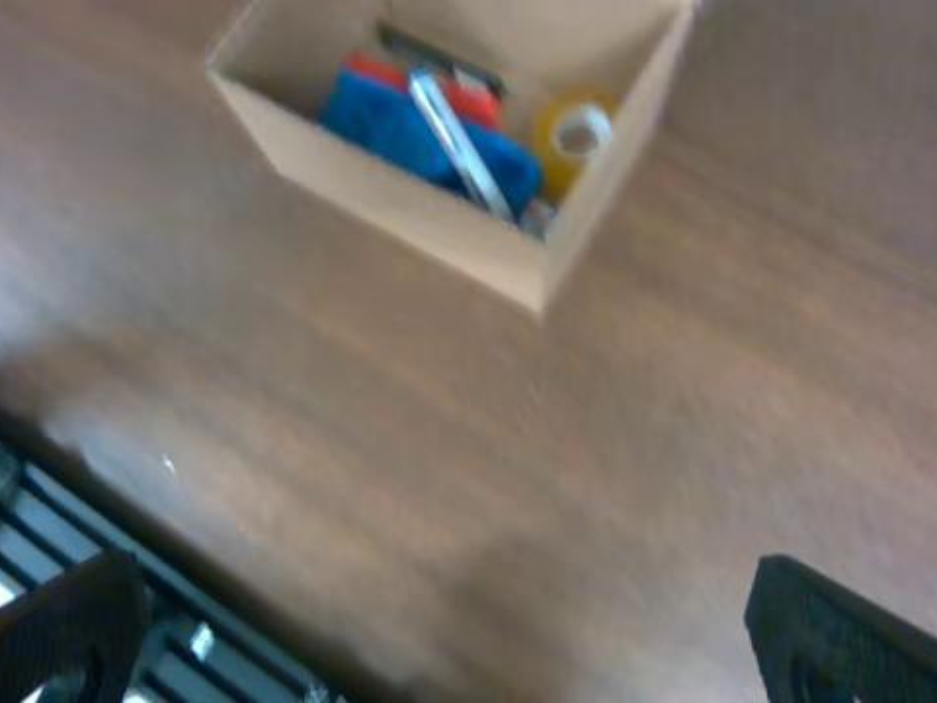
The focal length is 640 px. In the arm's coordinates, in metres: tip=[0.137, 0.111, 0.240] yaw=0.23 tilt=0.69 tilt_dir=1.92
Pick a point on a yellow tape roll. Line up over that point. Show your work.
Yellow tape roll: pixel (574, 125)
Where the gripper would land: (499, 533)
Error right in the picture ≈ 0.049 m
Error up in the picture ≈ 0.235 m
Picture right, in the arm's axes = (cos(yaw), sin(yaw)) = (cos(0.23), sin(0.23)) = (0.974, 0.228)
Picture up, in the arm's axes = (-sin(yaw), cos(yaw)) = (-0.228, 0.974)
Move = error right × picture right + error up × picture up = 0.049 × (0.974, 0.228) + 0.235 × (-0.228, 0.974) = (-0.006, 0.240) m
Goal = tip + move = (0.137, 0.111) + (-0.006, 0.240) = (0.131, 0.351) m
Length of the move = √((-0.006)² + 0.240²) = 0.240 m
Lined up before the move (within 0.02 m)? 0.240 ≥ 0.02, so no
